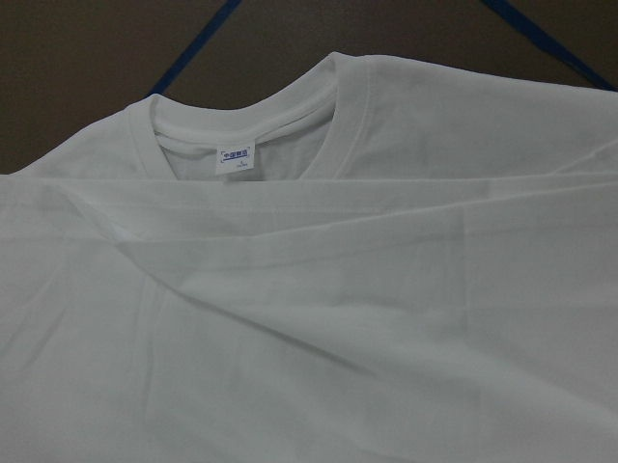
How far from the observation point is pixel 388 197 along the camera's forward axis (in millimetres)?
287

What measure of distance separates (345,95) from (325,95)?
14mm

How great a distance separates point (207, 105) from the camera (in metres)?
0.336

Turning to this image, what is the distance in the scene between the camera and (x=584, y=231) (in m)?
0.257

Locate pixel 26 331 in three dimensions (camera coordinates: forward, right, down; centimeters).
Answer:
(37.1, -23.6, 8.4)

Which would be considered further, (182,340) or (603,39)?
(182,340)

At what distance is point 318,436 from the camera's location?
0.287 meters

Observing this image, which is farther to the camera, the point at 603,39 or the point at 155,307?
the point at 155,307

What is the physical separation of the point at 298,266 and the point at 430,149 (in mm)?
115

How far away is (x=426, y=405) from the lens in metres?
0.270

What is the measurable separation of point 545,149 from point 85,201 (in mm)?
335

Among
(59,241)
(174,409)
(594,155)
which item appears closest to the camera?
(594,155)

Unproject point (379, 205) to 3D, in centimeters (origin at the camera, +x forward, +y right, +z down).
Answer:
(28.7, 4.5, -1.6)

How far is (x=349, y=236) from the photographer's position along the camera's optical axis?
0.953 ft

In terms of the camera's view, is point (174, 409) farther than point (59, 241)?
No

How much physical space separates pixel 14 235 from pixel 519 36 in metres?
0.416

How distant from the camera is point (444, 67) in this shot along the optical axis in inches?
11.35

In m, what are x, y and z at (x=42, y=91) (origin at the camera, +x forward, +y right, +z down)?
(0.383, -0.230, -0.120)

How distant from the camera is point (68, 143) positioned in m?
0.369

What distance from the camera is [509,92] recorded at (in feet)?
0.908

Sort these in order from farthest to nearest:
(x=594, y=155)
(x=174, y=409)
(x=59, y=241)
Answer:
(x=59, y=241) → (x=174, y=409) → (x=594, y=155)

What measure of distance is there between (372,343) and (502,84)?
18.1cm
